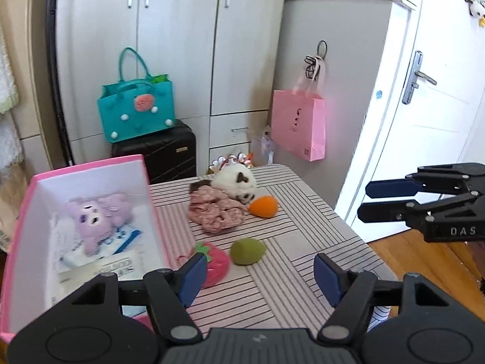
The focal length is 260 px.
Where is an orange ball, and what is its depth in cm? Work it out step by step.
Location: (265, 207)
Edges: (248, 206), (278, 206)
Apparent size = 278 - 248 = 30 px
True size ≈ 5.3 cm
Distance from the camera = focal length * true size / apparent size = 260 * 5.3 / 30 = 45.9 cm
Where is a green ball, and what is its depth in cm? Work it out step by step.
Location: (248, 250)
Edges: (229, 251), (265, 251)
Apparent size = 265 - 229 = 36 px
True size ≈ 5.4 cm
Distance from the camera = focal length * true size / apparent size = 260 * 5.4 / 36 = 39.0 cm
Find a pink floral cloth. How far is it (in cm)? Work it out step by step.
Location: (213, 210)
Edges: (190, 195), (236, 226)
Apparent size = sqrt((236 - 190)^2 + (226 - 195)^2) = 55 px
True size ≈ 9.3 cm
Distance from the camera = focal length * true size / apparent size = 260 * 9.3 / 55 = 44.0 cm
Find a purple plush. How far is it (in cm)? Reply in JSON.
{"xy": [94, 225], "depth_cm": 33.5}
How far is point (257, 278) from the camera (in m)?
0.371
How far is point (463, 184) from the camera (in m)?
0.183
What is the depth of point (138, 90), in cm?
81.6
